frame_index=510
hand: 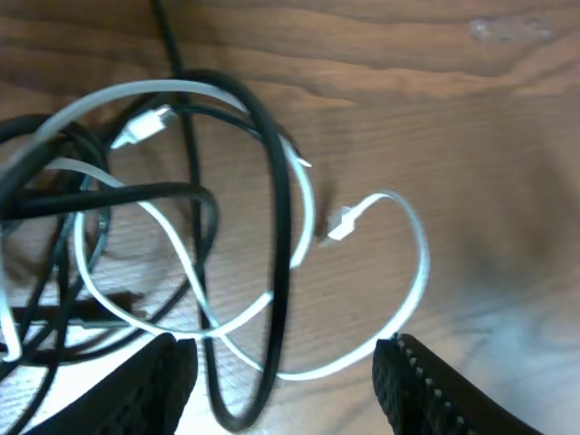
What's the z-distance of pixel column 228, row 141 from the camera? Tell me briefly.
I'd say 20.0 centimetres.
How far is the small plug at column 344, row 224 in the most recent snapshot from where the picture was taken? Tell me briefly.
About 22.9 centimetres.
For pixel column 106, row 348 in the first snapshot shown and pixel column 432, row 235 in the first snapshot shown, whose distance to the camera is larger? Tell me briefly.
It's pixel column 432, row 235 in the first snapshot shown.
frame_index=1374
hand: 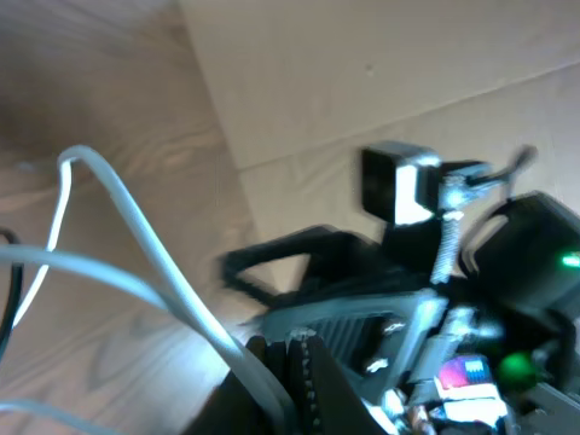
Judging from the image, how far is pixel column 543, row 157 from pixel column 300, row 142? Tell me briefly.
~49.4 centimetres
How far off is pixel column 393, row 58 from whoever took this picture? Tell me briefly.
It's about 79.0 centimetres away.
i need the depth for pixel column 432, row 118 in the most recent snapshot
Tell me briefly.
Roughly 80.4 centimetres.
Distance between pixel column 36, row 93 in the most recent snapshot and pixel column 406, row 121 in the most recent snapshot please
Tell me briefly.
65.3 centimetres or so.
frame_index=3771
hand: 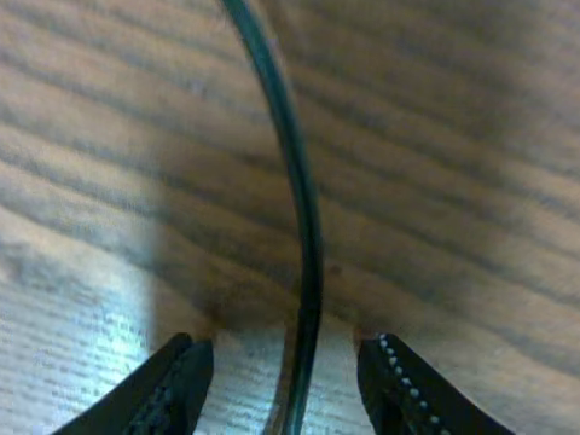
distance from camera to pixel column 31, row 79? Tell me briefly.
It's roughly 9.3 centimetres from the lens.
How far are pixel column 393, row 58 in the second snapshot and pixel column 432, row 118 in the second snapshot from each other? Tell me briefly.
It comes to 14.4 centimetres.
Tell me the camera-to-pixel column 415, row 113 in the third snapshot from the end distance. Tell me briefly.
Looks like 24.8 centimetres.
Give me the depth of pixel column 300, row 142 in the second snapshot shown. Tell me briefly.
Close to 89.1 centimetres.
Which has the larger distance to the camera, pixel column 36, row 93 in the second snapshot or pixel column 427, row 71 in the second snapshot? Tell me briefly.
That's pixel column 427, row 71 in the second snapshot.
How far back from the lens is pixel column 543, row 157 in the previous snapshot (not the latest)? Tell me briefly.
Approximately 77.3 centimetres.
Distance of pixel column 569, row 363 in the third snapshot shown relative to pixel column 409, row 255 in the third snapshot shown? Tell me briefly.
Best guess: 5.5 centimetres.
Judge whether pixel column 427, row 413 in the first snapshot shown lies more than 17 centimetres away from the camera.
no
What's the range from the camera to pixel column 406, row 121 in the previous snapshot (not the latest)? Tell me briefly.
I'd estimate 81.8 centimetres.
